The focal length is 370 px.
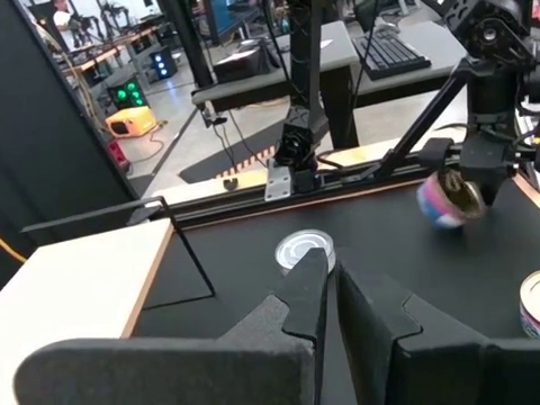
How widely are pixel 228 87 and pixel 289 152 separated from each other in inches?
21.06

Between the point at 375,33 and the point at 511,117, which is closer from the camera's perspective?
the point at 511,117

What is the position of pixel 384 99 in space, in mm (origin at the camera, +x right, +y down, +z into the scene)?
(332, -298, 1036)

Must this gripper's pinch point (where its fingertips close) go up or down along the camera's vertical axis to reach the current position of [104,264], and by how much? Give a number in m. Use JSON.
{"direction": "down", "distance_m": 0.054}

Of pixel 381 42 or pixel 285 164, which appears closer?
pixel 285 164

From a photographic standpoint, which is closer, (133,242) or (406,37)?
(133,242)

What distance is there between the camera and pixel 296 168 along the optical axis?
66.6 centimetres

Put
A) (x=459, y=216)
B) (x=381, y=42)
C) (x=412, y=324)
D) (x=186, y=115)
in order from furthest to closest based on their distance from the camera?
(x=186, y=115)
(x=381, y=42)
(x=459, y=216)
(x=412, y=324)

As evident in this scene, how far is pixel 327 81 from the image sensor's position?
101.5cm

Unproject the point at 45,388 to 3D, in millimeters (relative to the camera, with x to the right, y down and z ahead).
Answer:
(-22, 19, 37)

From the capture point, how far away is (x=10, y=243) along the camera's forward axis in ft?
5.596

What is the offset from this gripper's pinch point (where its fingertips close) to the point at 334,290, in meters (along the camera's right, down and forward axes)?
(0.074, 0.104, 0.399)

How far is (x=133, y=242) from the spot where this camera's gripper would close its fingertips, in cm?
41.0

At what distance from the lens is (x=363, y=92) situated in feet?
3.363

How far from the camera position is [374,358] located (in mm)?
70

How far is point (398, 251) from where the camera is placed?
535mm

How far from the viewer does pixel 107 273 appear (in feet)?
1.406

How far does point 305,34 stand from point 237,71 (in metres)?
0.610

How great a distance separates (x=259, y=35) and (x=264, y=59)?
153 millimetres

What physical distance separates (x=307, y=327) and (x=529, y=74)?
48.8 cm

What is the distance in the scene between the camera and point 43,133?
69.56 inches

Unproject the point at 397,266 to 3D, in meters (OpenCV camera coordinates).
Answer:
(0.184, 0.092, 0.511)

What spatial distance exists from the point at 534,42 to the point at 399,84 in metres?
0.609

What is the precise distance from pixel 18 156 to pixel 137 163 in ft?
6.811

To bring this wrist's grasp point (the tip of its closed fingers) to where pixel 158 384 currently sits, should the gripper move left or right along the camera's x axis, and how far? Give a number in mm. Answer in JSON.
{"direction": "left", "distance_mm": 29}

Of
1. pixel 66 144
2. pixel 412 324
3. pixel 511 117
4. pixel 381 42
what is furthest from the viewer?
pixel 66 144

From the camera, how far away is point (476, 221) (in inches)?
21.28
